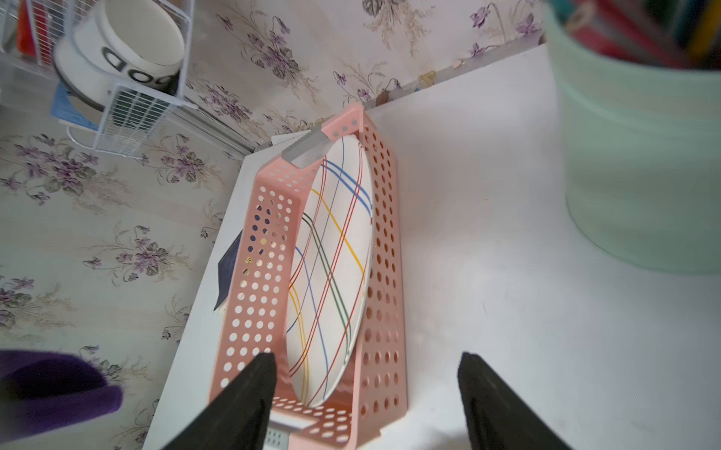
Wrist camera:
Q: Which is closer to the hand's fingertips, the plate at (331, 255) or the pink basket at (366, 402)?
A: pink basket
